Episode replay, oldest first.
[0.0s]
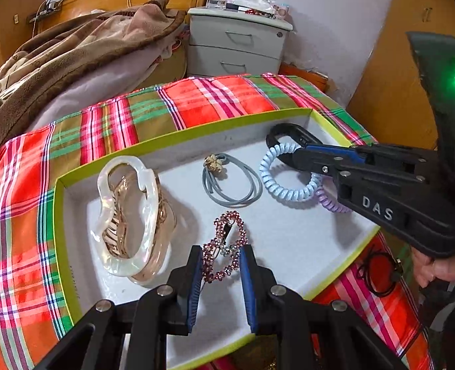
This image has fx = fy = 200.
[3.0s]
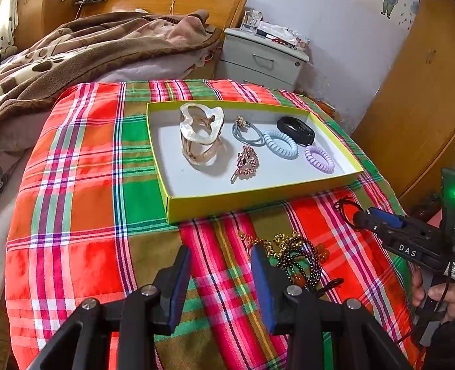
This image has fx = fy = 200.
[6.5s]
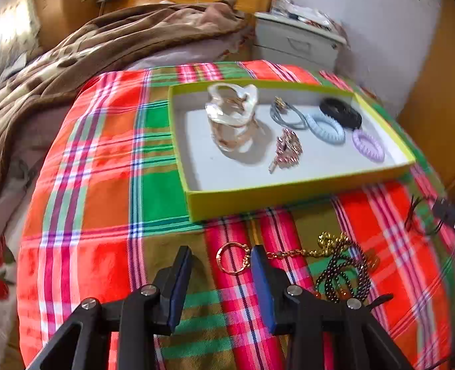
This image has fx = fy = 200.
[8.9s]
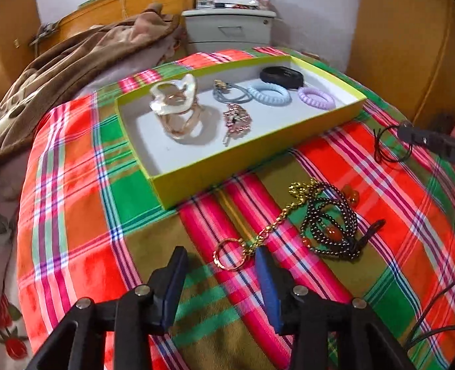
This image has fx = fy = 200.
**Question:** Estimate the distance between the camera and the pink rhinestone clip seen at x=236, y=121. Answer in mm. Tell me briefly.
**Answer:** The depth is 196 mm.

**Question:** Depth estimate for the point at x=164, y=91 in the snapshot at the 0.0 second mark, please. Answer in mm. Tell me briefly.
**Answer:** Roughly 255 mm from the viewpoint.

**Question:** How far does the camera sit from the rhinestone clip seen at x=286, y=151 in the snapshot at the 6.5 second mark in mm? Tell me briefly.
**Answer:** Estimated at 186 mm.

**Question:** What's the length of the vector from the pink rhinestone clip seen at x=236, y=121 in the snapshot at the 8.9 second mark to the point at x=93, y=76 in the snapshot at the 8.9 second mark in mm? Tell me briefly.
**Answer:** About 466 mm apart.

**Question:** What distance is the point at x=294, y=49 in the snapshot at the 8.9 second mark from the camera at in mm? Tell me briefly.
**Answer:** Roughly 1024 mm.

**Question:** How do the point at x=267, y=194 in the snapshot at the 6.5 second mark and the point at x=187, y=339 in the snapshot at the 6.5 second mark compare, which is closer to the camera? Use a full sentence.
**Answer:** The point at x=187, y=339 in the snapshot at the 6.5 second mark is the nearer one.

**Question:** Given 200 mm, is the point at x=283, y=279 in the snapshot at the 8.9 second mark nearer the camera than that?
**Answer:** Yep

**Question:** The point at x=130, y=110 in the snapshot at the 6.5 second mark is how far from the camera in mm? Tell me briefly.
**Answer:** Somewhere near 219 mm.

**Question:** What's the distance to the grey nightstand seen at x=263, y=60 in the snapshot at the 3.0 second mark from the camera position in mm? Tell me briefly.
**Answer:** It's 814 mm away.

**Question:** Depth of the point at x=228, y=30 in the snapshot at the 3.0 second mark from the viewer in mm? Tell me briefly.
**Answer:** Depth: 739 mm.

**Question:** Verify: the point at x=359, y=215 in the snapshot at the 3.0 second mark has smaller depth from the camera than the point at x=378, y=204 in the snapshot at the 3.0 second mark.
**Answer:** Yep

